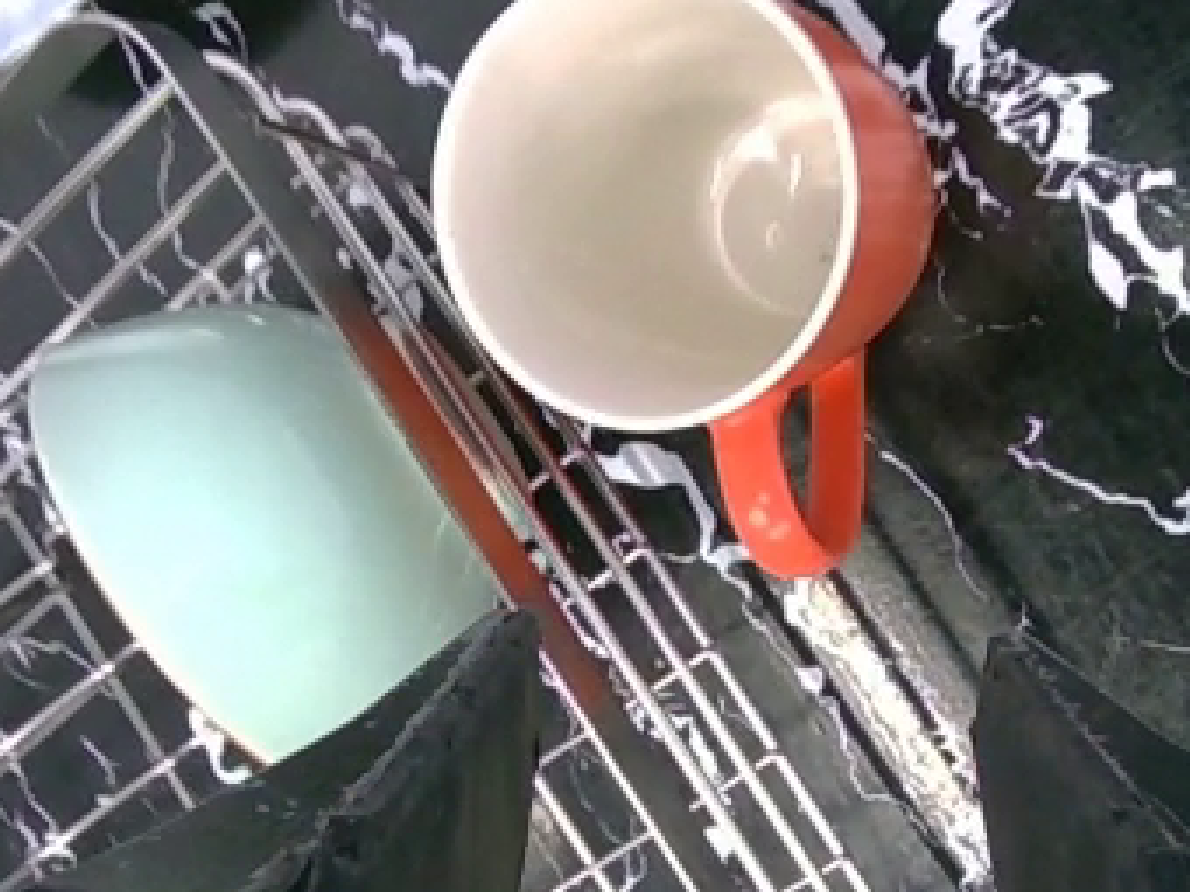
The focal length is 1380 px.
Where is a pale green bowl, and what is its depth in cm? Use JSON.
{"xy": [253, 519], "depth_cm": 25.2}
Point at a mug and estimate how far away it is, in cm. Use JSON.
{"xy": [684, 190], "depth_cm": 32.6}
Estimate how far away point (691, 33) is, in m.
0.269
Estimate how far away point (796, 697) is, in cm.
35.8
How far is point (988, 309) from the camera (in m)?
0.324
